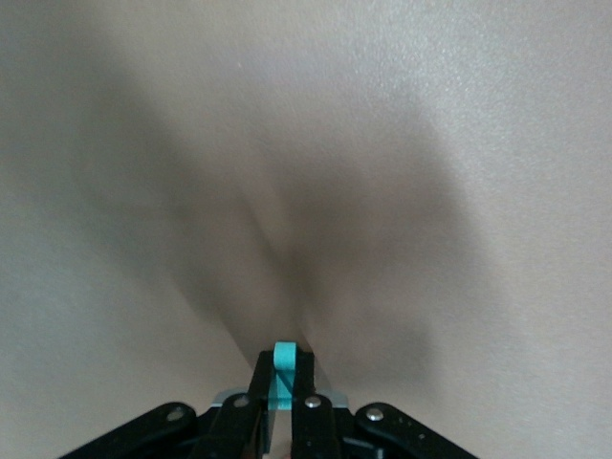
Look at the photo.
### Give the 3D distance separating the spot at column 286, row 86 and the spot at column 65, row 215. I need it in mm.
105 millimetres

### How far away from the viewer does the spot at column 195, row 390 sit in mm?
166 millimetres

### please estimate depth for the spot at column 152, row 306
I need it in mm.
157 millimetres

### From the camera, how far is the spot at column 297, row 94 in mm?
126 millimetres

